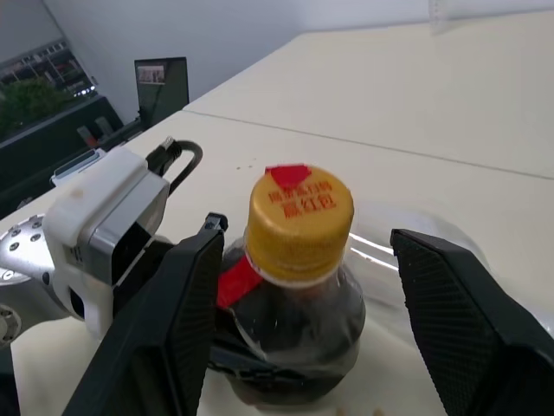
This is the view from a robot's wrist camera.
Q1. From this vantage point, how far off is point (351,158)? In millimetres, please.
A1. 363 millimetres, roughly.

Q2. Identify whichever of point (447,177) and point (305,257) lies farther from the camera.
A2. The farther one is point (447,177).

Q3. How far from the camera would you say point (82,283) is? In millimetres, please.
A3. I'd estimate 155 millimetres.

Q4. What depth does the camera see point (537,26) at? In millimetres, please.
A4. I'd say 444 millimetres.

Q5. What's the distance to point (413,270) from the camera position? In millimetres, please.
A5. 90 millimetres from the camera.

